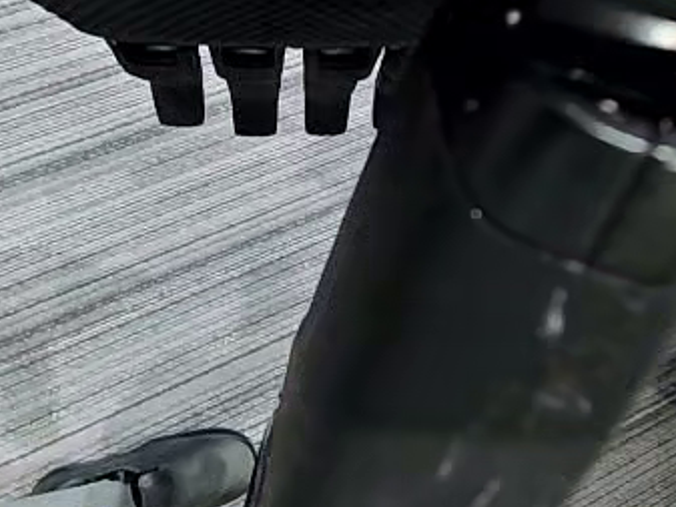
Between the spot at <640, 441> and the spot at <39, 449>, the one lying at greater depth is the spot at <640, 441>.
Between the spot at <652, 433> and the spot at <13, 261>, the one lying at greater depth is the spot at <652, 433>.
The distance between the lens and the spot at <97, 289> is five hundred fifty-four millimetres.
